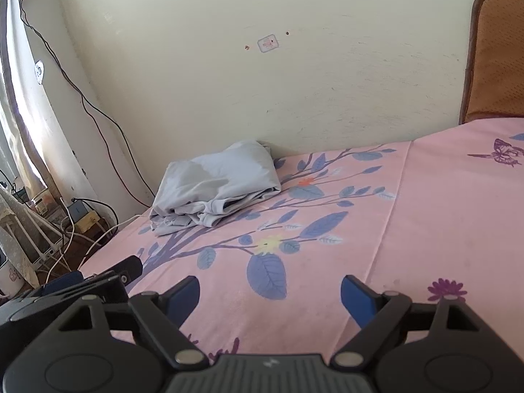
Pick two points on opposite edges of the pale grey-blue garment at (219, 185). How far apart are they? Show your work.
Physical span ≈ 19.2 cm
Edges: (152, 206), (274, 169)
Span in the image = √((274 - 152)² + (206 - 169)²) = 127 px
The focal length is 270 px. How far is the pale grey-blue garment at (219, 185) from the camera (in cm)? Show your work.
Depth = focal length × physical span / span in the image = 270 × 19.2 / 127 = 40.8 cm
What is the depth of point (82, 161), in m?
0.614
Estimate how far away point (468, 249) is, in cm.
14.4
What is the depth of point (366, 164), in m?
0.332
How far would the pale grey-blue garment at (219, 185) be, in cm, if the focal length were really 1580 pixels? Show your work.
Depth = focal length × physical span / span in the image = 1580 × 19.2 / 127 = 238.9 cm
